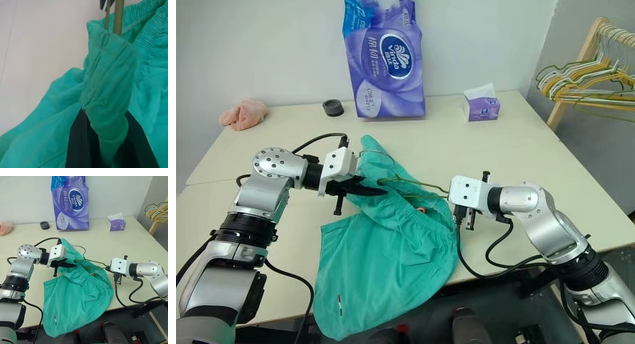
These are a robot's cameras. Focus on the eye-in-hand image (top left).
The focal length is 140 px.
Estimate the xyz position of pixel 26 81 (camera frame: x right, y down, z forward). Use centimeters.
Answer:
(-10.7, -0.5, 26.3)

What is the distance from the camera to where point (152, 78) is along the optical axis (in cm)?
11.7

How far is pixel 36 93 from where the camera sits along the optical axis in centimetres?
24.3

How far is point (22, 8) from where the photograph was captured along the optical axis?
1.356 ft

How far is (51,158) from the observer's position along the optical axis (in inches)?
3.78

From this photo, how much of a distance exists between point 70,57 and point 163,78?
0.177 meters

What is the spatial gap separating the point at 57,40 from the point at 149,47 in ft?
0.691

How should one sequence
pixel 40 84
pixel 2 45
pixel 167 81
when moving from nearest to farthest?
pixel 167 81
pixel 40 84
pixel 2 45

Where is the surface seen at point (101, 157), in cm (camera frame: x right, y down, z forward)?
(0.8, 3.3, 6.1)

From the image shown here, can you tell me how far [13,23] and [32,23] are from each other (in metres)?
0.069

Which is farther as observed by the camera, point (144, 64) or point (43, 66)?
point (43, 66)

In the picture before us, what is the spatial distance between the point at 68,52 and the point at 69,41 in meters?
0.029

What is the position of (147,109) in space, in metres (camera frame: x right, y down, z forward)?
(0.050, 0.020, 0.107)

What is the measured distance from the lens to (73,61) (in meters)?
0.253

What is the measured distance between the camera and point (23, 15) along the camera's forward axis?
389mm

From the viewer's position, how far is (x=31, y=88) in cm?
25.1

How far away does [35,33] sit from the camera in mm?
331

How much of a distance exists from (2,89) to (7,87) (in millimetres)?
13

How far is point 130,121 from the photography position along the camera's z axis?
0.212 feet

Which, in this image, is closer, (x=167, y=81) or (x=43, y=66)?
(x=167, y=81)

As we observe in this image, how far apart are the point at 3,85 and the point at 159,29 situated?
278 mm

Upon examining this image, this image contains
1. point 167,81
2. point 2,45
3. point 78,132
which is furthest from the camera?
point 2,45
